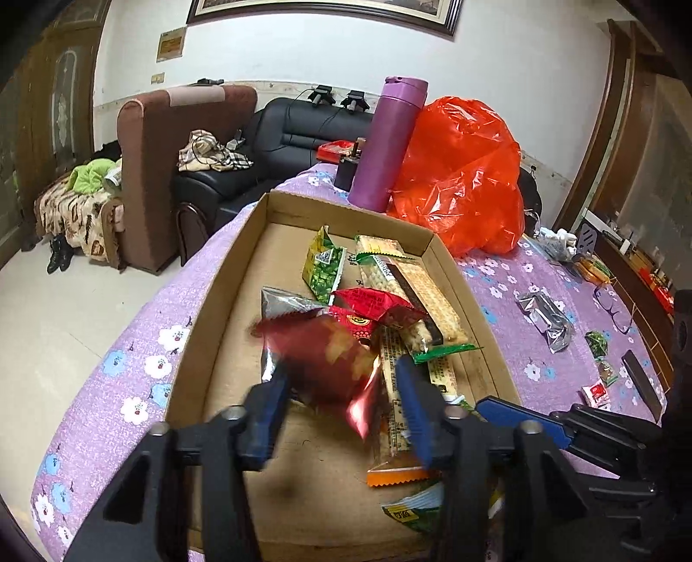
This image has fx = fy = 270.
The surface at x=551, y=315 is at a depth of 266 mm.
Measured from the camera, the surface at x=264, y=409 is 80 mm away.
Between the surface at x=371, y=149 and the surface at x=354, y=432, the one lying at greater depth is the surface at x=371, y=149.
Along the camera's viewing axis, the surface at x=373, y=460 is 132 mm out.
